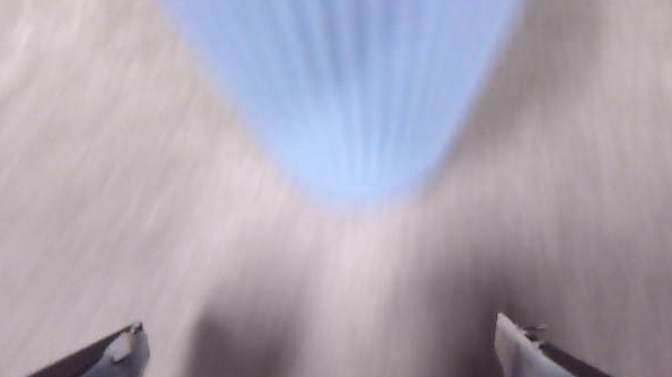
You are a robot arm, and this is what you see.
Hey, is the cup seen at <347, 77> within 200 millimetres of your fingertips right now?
yes
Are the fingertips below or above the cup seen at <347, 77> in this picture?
below
